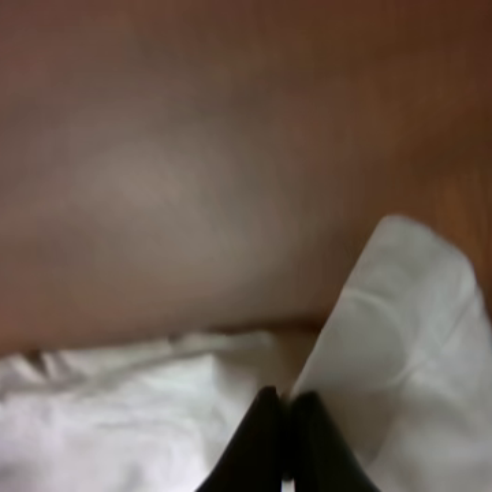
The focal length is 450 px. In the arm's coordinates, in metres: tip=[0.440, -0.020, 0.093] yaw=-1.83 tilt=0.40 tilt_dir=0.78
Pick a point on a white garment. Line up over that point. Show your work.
White garment: at (105, 418)
Spot straight below the gripper: (382, 272)
Error right in the picture ≈ -0.154 m
Error up in the picture ≈ -0.103 m
Picture right, in the arm's axes = (cos(yaw), sin(yaw)) = (cos(-1.83), sin(-1.83)) = (-0.256, -0.967)
Picture up, in the arm's axes = (-sin(yaw), cos(yaw)) = (0.967, -0.256)
Move = error right × picture right + error up × picture up = -0.154 × (-0.256, -0.967) + (-0.103) × (0.967, -0.256) = (-0.060, 0.175) m
Goal = tip + move = (0.440, -0.020) + (-0.060, 0.175) = (0.380, 0.155) m
Length of the move = √((-0.060)² + 0.175²) = 0.185 m
Already lined up (within 0.02 m)? 0.185 ≥ 0.02, so no
